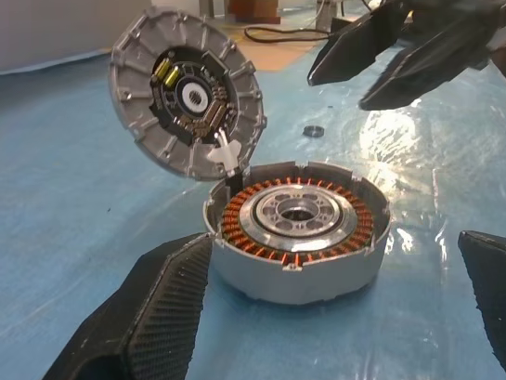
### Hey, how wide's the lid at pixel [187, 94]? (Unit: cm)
I'd estimate 8.7 cm.

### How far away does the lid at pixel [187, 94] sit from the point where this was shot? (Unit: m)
0.192 m or so.

